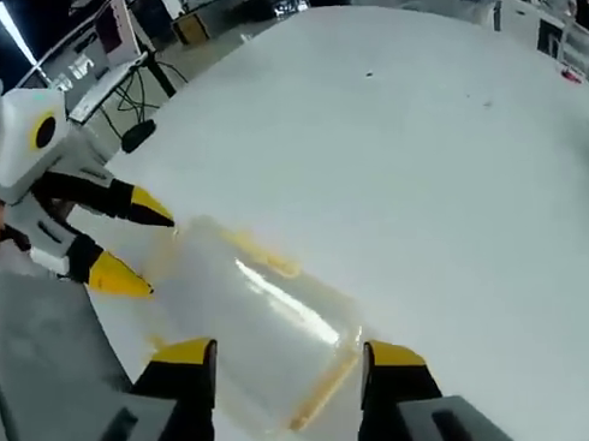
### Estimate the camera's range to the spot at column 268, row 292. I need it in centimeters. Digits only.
23.9

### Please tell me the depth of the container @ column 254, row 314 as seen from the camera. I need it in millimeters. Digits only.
230

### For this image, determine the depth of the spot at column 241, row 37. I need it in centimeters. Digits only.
305.8

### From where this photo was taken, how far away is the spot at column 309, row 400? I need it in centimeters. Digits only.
17.6

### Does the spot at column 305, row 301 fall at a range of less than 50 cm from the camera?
yes

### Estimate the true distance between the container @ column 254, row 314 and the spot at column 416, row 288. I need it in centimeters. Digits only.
15.3

